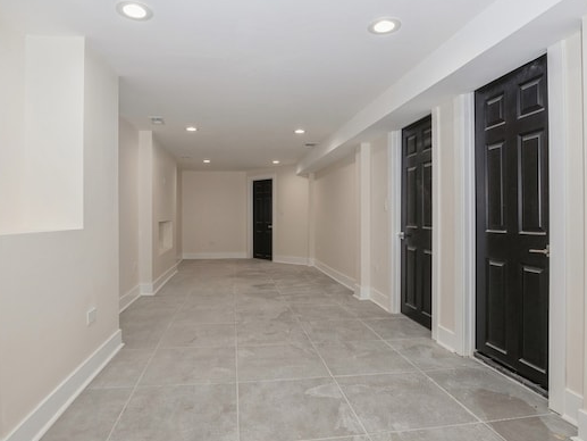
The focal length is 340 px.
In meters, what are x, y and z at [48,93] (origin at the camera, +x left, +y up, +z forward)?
(1.67, 0.86, 2.19)

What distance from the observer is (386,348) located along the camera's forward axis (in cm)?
300

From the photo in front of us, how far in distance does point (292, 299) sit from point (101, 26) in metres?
3.76

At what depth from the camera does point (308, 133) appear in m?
5.09

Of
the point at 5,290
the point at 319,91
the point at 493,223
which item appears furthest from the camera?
the point at 319,91

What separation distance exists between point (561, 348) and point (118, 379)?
2789mm

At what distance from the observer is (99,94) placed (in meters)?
2.48

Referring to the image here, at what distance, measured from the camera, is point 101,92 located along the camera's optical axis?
2.52 m

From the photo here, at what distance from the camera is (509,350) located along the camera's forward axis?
2483mm

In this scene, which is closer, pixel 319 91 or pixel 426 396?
pixel 426 396

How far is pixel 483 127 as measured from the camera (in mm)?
2722

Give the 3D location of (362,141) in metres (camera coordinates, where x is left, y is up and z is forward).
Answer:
(-0.93, 1.08, 4.65)

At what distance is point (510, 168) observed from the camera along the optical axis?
2455mm

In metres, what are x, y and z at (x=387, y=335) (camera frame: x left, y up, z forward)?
(-0.90, -1.12, 3.33)

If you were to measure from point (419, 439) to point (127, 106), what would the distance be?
393cm

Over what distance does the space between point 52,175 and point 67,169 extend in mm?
103

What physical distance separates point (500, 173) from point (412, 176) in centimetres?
129

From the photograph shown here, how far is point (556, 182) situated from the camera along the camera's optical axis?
202cm

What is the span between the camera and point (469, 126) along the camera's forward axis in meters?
2.81

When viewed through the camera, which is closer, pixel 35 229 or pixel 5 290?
pixel 5 290

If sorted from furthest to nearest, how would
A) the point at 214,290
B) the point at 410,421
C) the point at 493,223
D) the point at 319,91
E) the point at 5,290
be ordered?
the point at 214,290 > the point at 319,91 > the point at 493,223 > the point at 410,421 > the point at 5,290

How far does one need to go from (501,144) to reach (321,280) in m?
4.19
